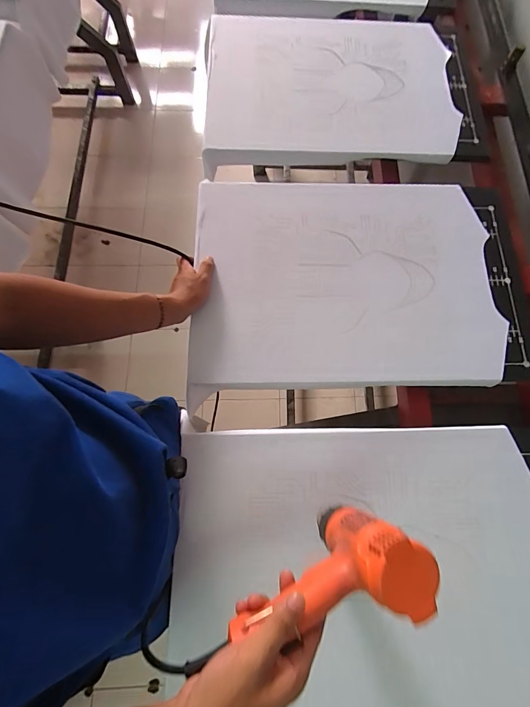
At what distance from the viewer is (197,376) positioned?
0.578 metres

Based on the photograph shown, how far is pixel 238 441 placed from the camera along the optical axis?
551 mm

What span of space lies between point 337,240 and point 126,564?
585 mm

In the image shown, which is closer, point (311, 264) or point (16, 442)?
point (16, 442)

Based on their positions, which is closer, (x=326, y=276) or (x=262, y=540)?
(x=262, y=540)

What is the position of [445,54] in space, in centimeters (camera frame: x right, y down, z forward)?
(42.1, -69.5, 80.1)

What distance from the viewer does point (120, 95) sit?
2169mm

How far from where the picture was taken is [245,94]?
0.816m

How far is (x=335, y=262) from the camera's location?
65.0 cm

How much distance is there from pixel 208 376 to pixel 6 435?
1.112 ft

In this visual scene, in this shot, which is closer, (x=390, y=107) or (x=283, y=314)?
(x=283, y=314)

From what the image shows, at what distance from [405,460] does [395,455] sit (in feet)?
0.052

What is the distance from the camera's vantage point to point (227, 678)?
0.846 ft

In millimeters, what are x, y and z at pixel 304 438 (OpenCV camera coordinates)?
(63, 132, 550)

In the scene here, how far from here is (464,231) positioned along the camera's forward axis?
671mm

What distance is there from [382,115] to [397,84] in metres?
0.098

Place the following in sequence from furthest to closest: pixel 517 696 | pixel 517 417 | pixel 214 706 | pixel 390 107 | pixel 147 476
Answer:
pixel 390 107, pixel 517 417, pixel 517 696, pixel 147 476, pixel 214 706

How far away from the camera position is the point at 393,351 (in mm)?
586

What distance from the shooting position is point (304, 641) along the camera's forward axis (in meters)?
0.295

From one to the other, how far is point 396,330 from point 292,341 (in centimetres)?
18.1

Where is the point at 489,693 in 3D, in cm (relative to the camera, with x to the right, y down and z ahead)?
(28.5, 43.0, 42.5)

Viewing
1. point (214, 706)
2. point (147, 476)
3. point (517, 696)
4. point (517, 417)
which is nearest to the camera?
point (214, 706)

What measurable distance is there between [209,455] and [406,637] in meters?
0.361
